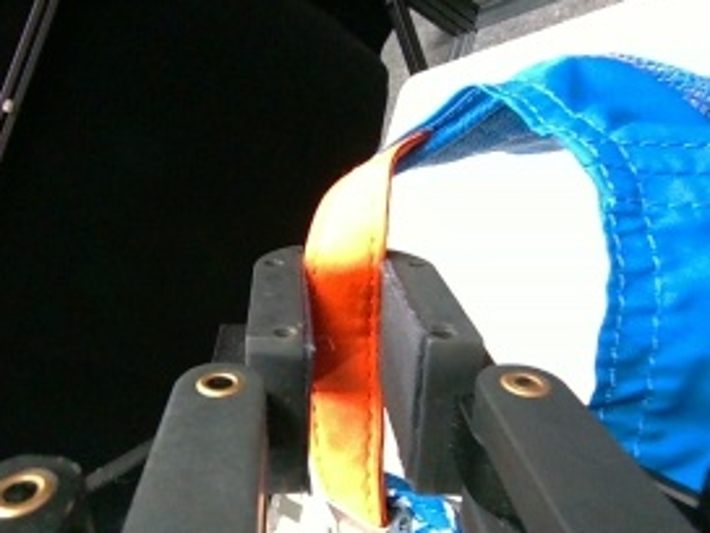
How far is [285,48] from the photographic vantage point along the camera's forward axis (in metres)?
1.357

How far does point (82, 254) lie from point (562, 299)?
0.971 meters

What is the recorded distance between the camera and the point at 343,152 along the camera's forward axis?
58.92 inches

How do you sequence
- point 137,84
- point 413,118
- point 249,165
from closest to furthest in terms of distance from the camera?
point 413,118 < point 137,84 < point 249,165

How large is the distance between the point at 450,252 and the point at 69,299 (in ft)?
2.844

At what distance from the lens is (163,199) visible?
1.203 m

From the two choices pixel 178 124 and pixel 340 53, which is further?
pixel 340 53

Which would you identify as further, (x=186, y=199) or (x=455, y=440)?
(x=186, y=199)

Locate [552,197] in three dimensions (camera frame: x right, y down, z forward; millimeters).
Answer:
(162, -58, 492)

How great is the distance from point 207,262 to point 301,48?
0.578 meters

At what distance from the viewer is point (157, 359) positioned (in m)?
1.234

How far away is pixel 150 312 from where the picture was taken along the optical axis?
3.974 ft

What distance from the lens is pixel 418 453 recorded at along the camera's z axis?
0.085 metres

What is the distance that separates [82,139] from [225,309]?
0.494 m

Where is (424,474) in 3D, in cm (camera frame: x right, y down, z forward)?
(1.0, 3.1, 8.6)

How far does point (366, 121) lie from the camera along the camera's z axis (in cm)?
153.6

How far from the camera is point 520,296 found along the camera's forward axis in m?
0.489
